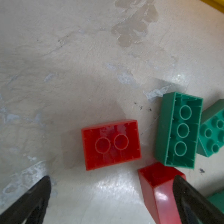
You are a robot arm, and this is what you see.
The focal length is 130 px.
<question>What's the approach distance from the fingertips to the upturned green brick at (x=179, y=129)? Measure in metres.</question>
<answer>~0.04 metres.</answer>
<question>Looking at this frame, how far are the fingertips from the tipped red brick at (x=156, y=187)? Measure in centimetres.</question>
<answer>~4 centimetres.</answer>
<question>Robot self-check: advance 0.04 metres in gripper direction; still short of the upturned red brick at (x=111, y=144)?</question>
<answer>No.</answer>
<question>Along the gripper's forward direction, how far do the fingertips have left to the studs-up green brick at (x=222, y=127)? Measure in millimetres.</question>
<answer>~42 millimetres.</answer>
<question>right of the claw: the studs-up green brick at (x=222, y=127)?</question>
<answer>Yes.</answer>
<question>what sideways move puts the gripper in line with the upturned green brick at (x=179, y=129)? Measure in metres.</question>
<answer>0.07 metres to the right.</answer>
